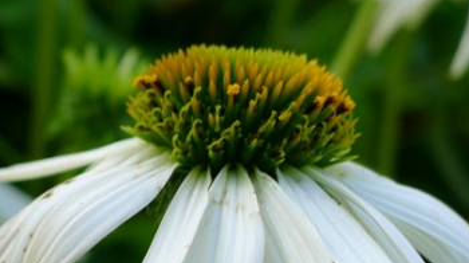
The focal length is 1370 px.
I'd like the real length of the spiky floret at pixel [243, 110], please. [cm] Format: JSON
=> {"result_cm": 3.4}
depth of the spiky floret at pixel [243, 110]
[cm] Format: JSON
=> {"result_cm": 20.4}
